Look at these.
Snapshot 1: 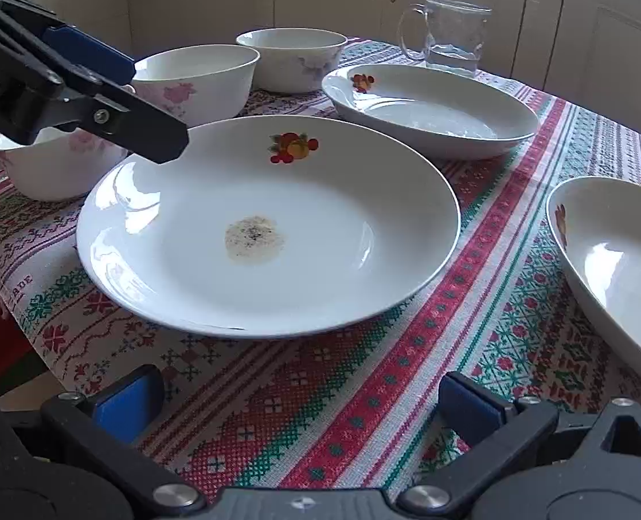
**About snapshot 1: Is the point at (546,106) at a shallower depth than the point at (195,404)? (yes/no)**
No

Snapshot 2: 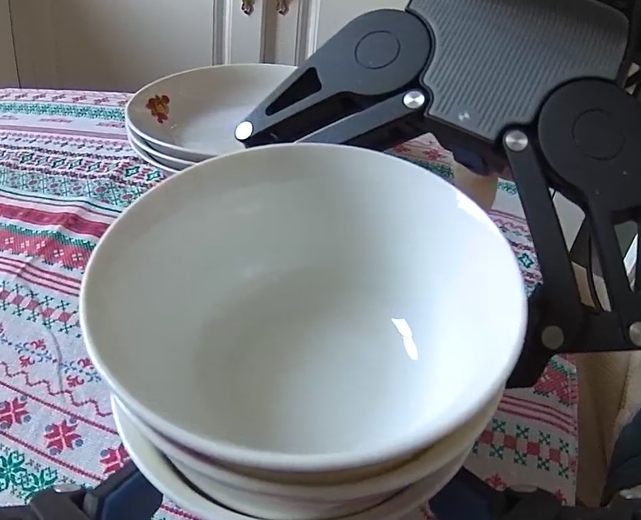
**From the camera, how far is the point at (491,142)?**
Approx. 0.155m

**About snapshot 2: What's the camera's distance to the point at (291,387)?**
Approx. 0.137m

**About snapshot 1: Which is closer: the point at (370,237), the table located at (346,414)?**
The table located at (346,414)

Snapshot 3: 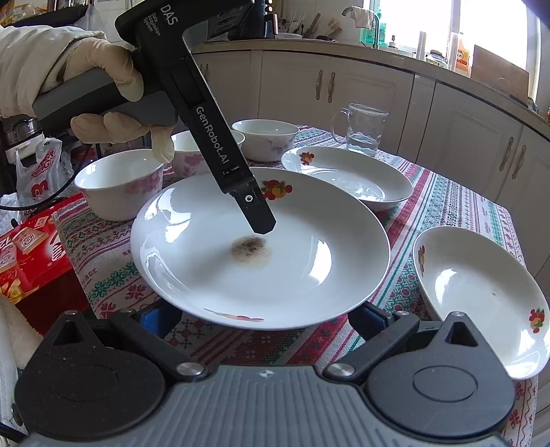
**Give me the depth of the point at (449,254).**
Approx. 0.217m

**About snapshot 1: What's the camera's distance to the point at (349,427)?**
Approx. 0.141m

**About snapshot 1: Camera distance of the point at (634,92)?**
Approx. 0.724m

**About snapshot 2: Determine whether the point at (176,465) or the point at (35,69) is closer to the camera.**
The point at (176,465)

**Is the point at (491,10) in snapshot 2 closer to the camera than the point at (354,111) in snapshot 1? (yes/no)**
Yes

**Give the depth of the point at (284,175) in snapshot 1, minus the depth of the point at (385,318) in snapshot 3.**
0.166m

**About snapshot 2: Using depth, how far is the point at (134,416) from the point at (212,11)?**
Approx. 0.920m

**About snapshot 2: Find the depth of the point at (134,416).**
Approx. 0.087m

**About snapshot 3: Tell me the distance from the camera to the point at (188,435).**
Approx. 0.036m

